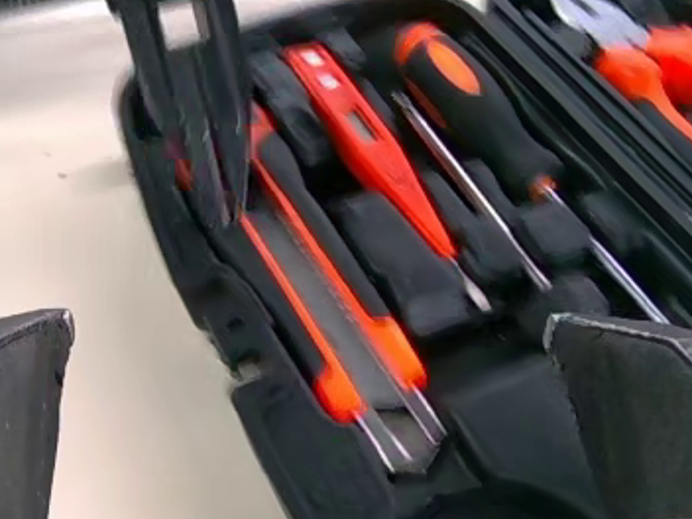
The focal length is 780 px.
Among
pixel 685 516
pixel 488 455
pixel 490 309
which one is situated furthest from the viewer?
pixel 490 309

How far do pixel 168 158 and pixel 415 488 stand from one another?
0.416 ft

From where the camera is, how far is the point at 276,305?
21.9 cm

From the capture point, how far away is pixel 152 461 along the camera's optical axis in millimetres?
208

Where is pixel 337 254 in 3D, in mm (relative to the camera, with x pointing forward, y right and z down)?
(229, -3, -1)

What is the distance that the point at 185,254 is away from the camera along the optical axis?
22.0cm

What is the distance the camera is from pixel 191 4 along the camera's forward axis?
0.706 feet

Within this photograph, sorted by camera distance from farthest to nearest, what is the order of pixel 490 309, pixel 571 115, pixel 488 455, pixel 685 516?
pixel 571 115
pixel 490 309
pixel 488 455
pixel 685 516

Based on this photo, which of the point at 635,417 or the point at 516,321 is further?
the point at 516,321

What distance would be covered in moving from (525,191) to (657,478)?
17.9cm

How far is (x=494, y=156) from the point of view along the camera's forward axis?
0.262 meters

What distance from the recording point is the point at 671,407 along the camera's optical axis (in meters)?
0.079

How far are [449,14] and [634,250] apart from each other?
11.9 cm

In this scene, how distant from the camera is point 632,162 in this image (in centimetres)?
25.3

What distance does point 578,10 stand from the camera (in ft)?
1.012

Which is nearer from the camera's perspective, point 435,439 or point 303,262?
point 435,439

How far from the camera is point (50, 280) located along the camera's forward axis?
0.806 ft

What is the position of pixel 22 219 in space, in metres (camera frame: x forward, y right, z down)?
(0.262, -0.112, -0.014)

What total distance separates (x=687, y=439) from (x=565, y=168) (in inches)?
7.59

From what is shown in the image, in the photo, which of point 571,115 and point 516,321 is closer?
point 516,321

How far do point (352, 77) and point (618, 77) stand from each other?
3.54 inches

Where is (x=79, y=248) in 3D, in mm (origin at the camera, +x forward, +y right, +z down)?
(255, -89, -4)

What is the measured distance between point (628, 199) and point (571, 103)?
1.62 inches
